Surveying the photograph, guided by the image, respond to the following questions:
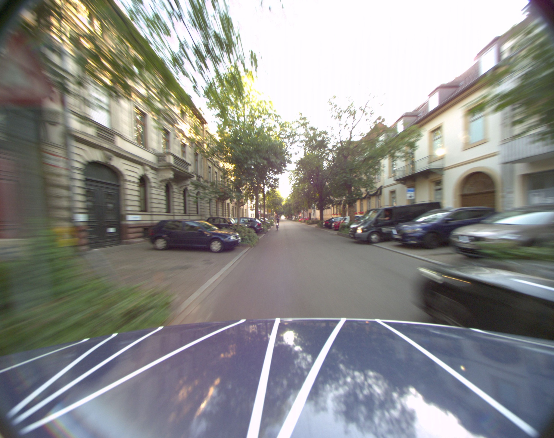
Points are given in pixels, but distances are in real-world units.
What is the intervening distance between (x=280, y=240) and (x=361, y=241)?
6.06m

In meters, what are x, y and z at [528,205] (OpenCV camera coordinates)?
(11.94, -0.74, 9.28)

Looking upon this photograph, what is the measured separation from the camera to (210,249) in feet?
27.7

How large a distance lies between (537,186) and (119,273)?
18.1 metres

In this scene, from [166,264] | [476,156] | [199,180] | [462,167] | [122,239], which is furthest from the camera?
[199,180]

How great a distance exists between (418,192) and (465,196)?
4.01 m

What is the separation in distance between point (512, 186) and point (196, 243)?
609 inches

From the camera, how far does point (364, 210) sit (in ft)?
89.3

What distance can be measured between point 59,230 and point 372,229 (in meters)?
13.5

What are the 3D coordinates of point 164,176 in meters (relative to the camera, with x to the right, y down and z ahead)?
(-7.89, -3.05, 13.46)

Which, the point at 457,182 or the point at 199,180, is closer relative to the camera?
the point at 457,182

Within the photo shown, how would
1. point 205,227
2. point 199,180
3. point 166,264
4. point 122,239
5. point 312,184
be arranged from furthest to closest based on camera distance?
point 312,184
point 199,180
point 122,239
point 205,227
point 166,264

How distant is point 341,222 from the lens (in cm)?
1869

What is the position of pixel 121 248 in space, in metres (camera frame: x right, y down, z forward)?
(-8.08, 1.39, 10.07)

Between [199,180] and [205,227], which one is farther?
[199,180]

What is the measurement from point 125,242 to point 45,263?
9.72 meters

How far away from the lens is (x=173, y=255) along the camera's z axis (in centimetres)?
867

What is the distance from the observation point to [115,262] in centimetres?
686

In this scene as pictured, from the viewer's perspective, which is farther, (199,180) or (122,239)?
(199,180)

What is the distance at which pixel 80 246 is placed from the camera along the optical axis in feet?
25.7

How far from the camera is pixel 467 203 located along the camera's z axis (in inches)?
486

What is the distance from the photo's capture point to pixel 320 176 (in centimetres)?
2669

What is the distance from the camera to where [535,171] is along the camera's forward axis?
8.75m
